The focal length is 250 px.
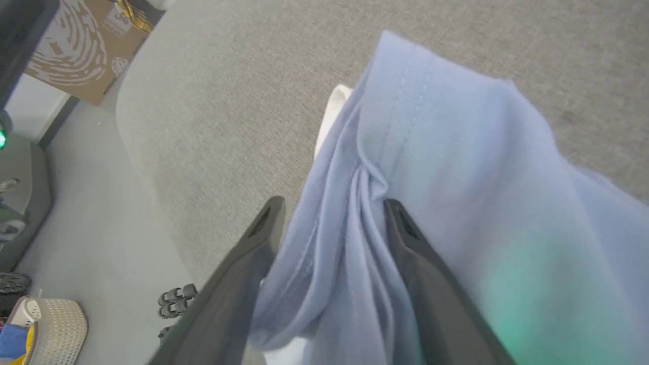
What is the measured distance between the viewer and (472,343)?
5.5cm

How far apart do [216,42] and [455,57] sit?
19.7 centimetres

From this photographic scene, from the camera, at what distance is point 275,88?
0.172m

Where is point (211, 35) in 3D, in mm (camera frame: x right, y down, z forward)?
(-103, -135, 226)

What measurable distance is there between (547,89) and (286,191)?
134 millimetres

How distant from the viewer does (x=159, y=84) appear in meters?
0.251

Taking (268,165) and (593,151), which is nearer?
(593,151)

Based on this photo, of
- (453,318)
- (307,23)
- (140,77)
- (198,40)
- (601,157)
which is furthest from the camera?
(140,77)

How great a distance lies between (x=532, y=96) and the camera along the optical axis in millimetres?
105

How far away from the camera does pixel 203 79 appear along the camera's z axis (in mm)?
215

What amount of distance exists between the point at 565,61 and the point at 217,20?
25.8 cm

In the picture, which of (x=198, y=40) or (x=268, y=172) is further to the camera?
(x=198, y=40)

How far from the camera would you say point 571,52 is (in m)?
0.102

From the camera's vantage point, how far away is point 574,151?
94 mm

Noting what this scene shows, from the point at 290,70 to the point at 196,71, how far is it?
11.0 centimetres

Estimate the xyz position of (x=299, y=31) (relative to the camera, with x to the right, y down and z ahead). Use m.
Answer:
(-0.017, -0.107, 0.176)

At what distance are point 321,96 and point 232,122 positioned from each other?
0.243 ft

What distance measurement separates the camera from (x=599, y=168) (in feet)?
0.295

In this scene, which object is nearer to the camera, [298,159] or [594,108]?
[594,108]

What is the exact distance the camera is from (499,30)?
0.117m

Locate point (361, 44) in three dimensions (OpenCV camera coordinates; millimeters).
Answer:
(23, -84, 151)

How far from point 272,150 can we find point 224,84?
8.3cm

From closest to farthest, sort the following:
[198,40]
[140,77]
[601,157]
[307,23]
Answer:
[601,157], [307,23], [198,40], [140,77]
